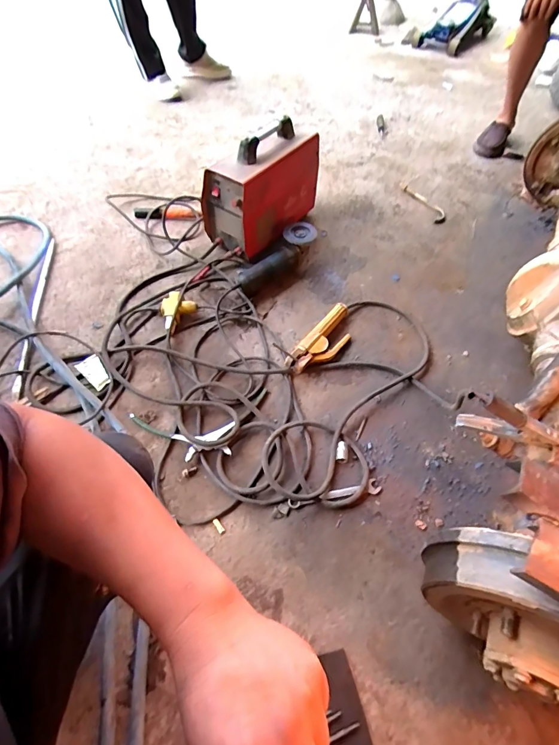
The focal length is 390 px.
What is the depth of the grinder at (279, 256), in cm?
108.3
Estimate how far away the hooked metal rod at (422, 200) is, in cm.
134.9
